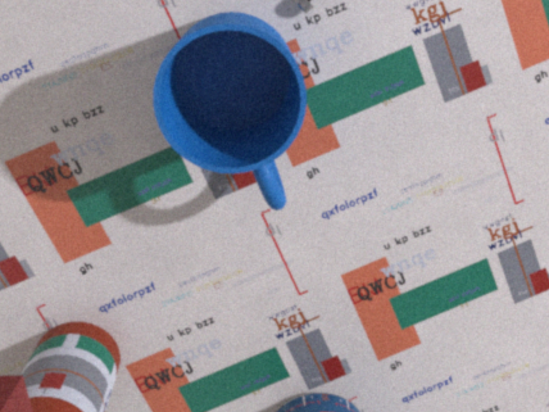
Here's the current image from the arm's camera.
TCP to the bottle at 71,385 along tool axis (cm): 19.4
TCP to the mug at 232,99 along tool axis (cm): 28.6
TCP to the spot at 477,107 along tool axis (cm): 30.1
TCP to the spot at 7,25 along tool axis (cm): 28.7
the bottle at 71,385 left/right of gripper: left
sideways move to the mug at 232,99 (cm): left 4.1
